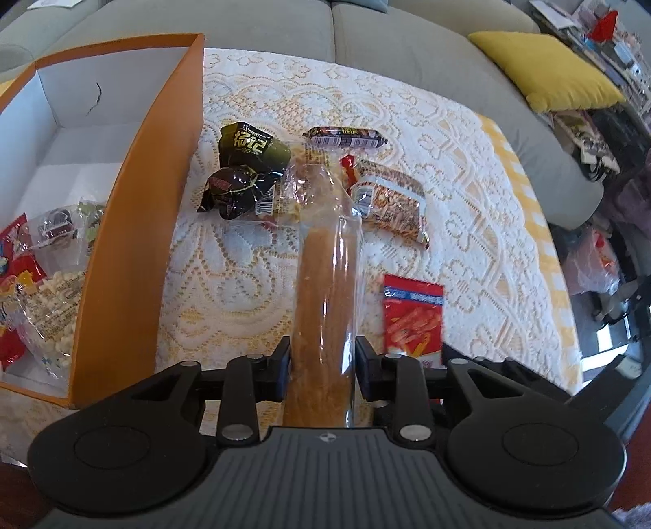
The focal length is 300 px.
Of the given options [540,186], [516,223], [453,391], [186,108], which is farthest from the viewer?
[540,186]

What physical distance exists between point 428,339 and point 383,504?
0.734ft

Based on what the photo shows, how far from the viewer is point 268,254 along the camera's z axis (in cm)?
25.4

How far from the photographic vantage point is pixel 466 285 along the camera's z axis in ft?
0.985

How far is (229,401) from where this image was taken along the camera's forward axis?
73 mm

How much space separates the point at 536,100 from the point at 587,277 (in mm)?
657

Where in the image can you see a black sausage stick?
(346, 138)

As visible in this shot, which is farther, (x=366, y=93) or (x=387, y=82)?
(x=387, y=82)

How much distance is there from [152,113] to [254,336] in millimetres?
171

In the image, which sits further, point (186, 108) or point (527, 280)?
point (527, 280)

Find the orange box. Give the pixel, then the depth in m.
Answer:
(134, 228), 0.144 m

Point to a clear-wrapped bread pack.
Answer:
(325,293)

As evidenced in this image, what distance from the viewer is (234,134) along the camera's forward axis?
0.809ft

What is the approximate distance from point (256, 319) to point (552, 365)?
1.177 feet

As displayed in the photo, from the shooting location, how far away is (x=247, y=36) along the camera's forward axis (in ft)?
1.379

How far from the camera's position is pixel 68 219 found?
0.180m

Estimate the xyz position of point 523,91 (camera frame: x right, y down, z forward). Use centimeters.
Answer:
(58.4, -53.7, 64.2)

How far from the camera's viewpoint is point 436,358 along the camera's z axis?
24.1 centimetres

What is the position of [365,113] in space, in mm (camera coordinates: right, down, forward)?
(54, -217, 376)

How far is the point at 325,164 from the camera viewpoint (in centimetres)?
27.5
